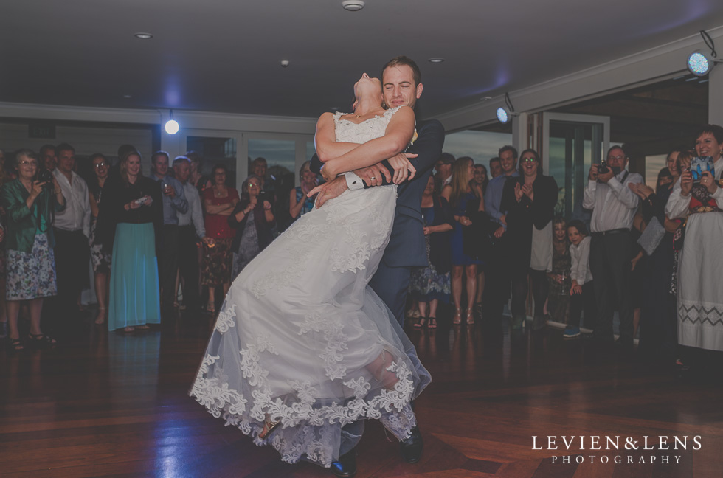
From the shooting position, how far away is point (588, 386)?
3646 millimetres

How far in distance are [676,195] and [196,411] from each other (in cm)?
323

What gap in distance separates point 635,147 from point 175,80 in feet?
27.0

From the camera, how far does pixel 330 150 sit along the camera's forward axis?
87.0 inches

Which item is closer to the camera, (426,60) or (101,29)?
(101,29)

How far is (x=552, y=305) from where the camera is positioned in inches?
242

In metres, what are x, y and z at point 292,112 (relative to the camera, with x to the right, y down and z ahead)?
(-0.96, -1.76, 8.87)

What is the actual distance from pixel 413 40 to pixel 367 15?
0.75m

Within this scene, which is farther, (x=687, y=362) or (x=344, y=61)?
(x=344, y=61)

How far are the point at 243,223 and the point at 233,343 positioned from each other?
14.2 ft

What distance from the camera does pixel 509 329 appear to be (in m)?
5.94

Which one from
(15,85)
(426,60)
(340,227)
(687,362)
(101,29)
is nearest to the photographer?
(340,227)

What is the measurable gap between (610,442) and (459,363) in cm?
172

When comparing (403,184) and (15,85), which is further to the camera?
(15,85)

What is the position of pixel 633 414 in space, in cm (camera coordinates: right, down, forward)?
(130, 84, 305)

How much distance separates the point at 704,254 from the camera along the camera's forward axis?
3963mm

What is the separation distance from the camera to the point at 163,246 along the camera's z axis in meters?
5.80

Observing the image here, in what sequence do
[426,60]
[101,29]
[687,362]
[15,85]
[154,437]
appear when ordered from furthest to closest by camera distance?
[15,85], [426,60], [101,29], [687,362], [154,437]

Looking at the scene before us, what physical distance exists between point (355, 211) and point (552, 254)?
4283 mm

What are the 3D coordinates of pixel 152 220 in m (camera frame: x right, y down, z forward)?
(-1.82, -0.16, 5.56)

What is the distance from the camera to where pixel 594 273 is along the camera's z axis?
5.35 metres

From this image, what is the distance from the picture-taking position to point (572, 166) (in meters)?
6.93

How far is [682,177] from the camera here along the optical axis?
13.2ft
